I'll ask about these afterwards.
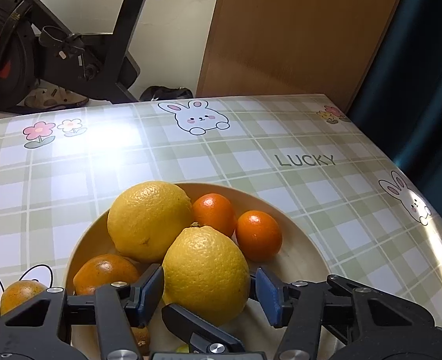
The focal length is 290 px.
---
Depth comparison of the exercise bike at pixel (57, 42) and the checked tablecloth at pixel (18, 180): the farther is the exercise bike.
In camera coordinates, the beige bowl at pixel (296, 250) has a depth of 23.0 centimetres.
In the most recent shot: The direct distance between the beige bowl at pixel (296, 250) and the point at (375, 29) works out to 44.9 centimetres.
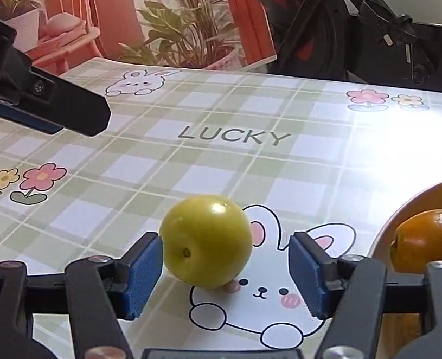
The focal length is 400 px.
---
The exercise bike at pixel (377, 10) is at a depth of 74.1 centimetres.
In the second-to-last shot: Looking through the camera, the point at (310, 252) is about 22.3 centimetres away.
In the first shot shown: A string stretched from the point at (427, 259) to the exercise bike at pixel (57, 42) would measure 85.8 centimetres.
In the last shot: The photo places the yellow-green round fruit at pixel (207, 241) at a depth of 18.0 centimetres.
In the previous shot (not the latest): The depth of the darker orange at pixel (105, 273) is 15.3 centimetres.
